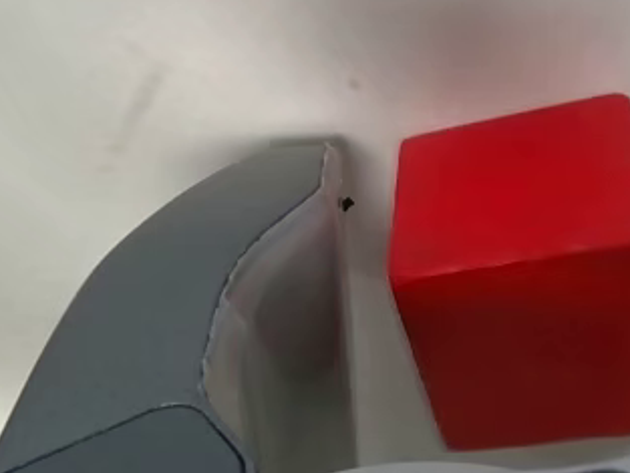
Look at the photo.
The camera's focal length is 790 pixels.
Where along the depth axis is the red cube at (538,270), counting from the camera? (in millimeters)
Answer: The red cube at (538,270) sits about 104 mm away.
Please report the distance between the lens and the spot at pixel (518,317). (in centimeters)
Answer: Its depth is about 10.9 cm.
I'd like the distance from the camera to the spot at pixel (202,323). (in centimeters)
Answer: 8.5 cm or so.
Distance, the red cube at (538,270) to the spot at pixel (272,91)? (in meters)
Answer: Around 0.060 m.
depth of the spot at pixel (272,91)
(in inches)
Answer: Looks like 5.5 in.
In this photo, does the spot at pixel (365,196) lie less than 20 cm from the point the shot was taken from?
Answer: Yes
